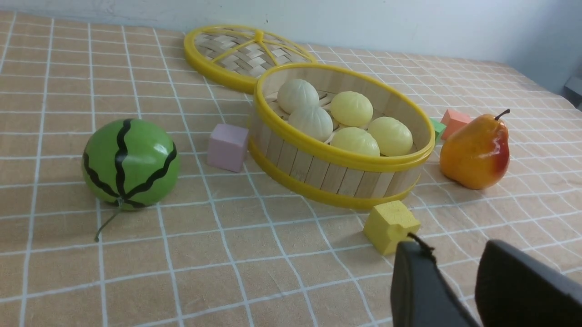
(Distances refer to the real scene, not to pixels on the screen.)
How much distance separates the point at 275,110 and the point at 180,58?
21.1 cm

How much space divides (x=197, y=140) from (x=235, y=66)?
0.579 ft

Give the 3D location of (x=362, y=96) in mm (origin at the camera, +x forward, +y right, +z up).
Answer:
(519, 88, 91)

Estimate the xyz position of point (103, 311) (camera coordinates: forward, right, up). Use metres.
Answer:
(0.281, -0.129, -0.098)

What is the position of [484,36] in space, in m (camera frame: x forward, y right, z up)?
(1.006, 0.466, 0.322)

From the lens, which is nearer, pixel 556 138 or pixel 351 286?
pixel 351 286

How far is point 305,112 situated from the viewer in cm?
45.3

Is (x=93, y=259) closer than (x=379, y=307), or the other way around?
(x=93, y=259)

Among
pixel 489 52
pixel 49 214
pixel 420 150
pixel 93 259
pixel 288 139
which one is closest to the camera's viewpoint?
pixel 93 259

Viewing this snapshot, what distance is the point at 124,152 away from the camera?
1.037ft

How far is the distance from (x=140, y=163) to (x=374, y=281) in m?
0.22

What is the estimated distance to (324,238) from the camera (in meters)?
0.39

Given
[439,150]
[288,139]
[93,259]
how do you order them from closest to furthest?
[93,259]
[288,139]
[439,150]

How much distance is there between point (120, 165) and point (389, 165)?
0.25m

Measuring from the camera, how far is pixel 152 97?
511 mm

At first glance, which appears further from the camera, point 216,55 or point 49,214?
point 216,55

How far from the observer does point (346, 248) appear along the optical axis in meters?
0.39

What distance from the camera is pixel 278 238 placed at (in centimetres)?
37.4

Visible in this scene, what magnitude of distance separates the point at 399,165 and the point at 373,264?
0.11m

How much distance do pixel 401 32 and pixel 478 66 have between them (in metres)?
0.24

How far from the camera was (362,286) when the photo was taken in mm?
353

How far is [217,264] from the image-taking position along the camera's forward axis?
335 millimetres

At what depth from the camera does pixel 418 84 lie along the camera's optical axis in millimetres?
799
